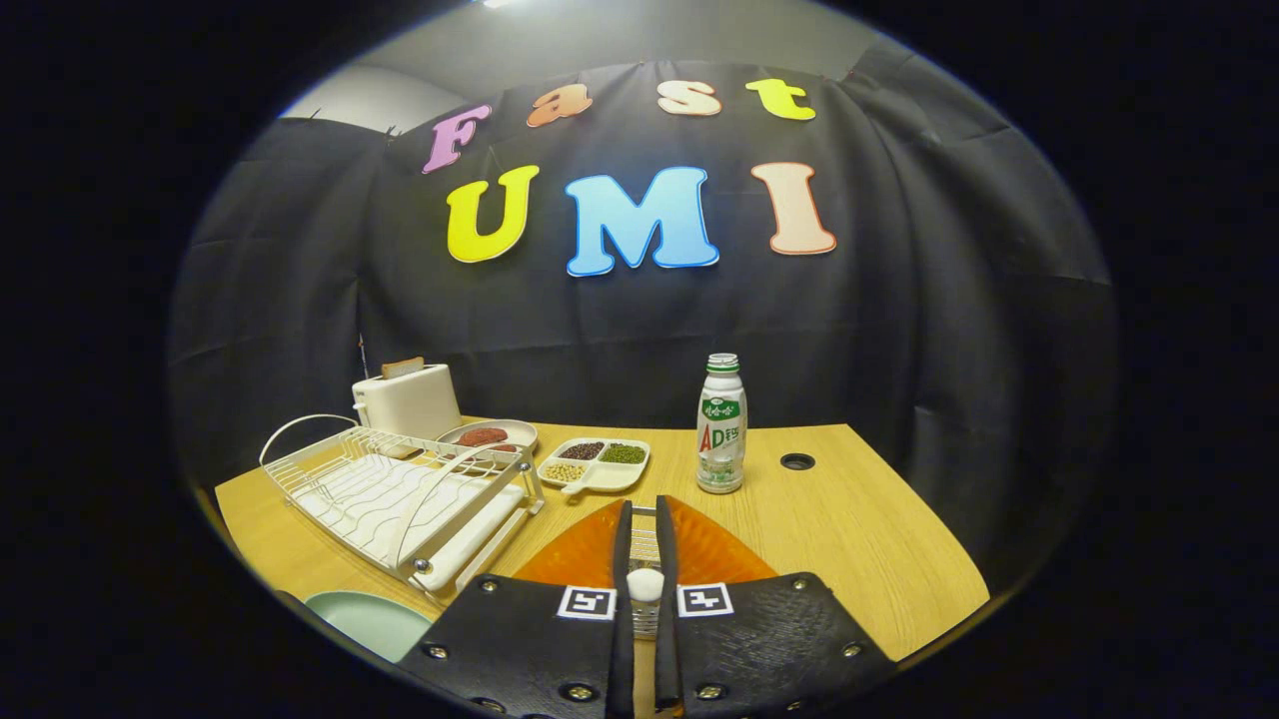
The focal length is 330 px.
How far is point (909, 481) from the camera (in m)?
0.54
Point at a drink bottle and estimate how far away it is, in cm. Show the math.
Location: (719, 424)
Edges: (696, 423), (746, 423)
Size in the image = 746 − 696 = 50 px
Physical size ≈ 5.9 cm
Distance from the camera = focal length × physical size / size in the image = 330 × 5.9 / 50 = 38.9 cm
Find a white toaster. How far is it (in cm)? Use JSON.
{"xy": [407, 400], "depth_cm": 47.8}
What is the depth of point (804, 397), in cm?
68.2
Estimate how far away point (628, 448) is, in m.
0.52
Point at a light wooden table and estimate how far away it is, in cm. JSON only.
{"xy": [858, 539], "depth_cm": 24.7}
